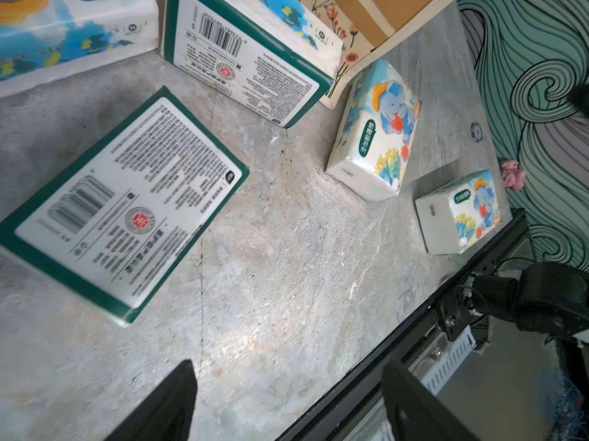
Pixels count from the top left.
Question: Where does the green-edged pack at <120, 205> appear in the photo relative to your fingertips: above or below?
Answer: above

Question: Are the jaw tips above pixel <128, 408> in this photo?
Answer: yes

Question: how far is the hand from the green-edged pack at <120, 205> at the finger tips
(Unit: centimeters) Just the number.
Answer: 14.4

